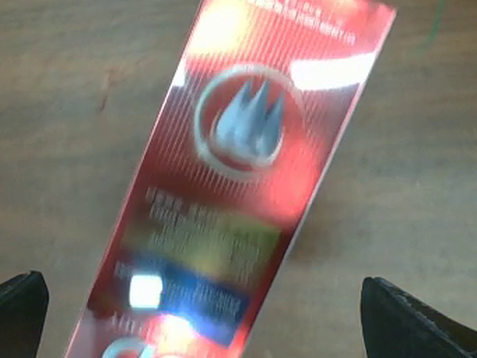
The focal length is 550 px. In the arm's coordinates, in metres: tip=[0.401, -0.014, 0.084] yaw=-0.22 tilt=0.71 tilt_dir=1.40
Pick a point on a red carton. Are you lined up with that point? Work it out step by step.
Red carton: pixel (210, 237)
Spot straight below the gripper: (209, 260)
Offset right in the picture ≈ 0.000 m
Offset up in the picture ≈ 0.007 m
Picture right, in the arm's axes = (cos(yaw), sin(yaw)) = (cos(-0.22), sin(-0.22)) = (0.976, -0.218)
Picture up, in the arm's axes = (-sin(yaw), cos(yaw)) = (0.218, 0.976)
Move = offset right × picture right + offset up × picture up = 0.000 × (0.976, -0.218) + 0.007 × (0.218, 0.976) = (0.002, 0.007) m
Target = tip + move = (0.401, -0.014) + (0.002, 0.007) = (0.403, -0.007) m
Length of the move = √(0.002² + 0.007²) = 0.007 m
Lined up (within 0.02 m)? 0.007 < 0.02, so yes
